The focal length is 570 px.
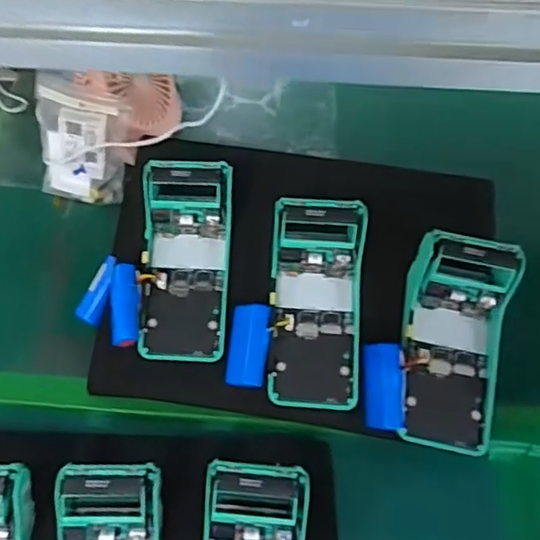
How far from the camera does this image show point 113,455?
1.622 ft

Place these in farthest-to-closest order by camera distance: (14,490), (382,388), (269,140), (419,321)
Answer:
(269,140), (419,321), (382,388), (14,490)

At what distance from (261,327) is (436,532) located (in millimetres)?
229

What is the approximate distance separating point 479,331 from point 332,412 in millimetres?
149

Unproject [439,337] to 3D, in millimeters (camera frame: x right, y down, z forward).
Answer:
(147, 58, 527)

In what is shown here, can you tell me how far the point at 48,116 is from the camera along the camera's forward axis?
56.4 cm

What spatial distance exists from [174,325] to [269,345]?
0.084 meters

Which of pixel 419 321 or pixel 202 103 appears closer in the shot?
pixel 419 321

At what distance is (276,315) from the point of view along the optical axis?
1.658 feet

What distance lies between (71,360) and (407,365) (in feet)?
1.031

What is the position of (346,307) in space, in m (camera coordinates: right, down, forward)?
(0.065, 0.031, 0.514)

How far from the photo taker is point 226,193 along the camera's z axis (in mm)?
498

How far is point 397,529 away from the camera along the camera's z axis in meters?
0.527

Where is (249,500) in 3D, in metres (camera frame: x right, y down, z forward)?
(-0.017, 0.169, 0.442)

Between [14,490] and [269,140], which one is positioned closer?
[14,490]

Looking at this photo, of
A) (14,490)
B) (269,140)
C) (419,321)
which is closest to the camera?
(14,490)

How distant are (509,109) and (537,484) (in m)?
0.432

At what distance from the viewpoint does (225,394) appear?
49.5 cm

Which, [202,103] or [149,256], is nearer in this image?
[149,256]

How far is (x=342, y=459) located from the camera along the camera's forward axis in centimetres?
54.6

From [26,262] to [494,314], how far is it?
18.04 inches

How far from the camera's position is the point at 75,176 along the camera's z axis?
605mm

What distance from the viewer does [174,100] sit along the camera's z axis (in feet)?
2.161
